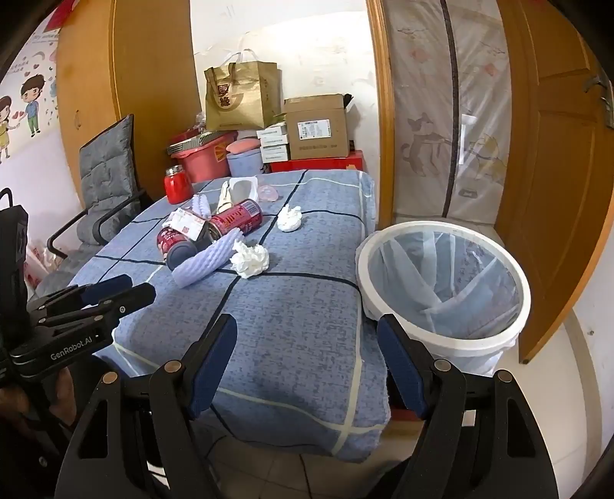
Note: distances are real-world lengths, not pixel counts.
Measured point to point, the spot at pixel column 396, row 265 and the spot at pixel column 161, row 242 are 37.3 cm apart.
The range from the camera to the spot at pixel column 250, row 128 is 87.9 cm.
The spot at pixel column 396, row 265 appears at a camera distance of 36.4 cm.
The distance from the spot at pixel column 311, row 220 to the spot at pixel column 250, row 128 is 73.9 cm.
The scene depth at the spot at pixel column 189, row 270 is 27.9 cm.
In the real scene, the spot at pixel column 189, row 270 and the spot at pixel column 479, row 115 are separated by 152.6 cm, point to point.
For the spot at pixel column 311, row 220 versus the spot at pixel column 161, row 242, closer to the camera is the spot at pixel column 161, row 242.
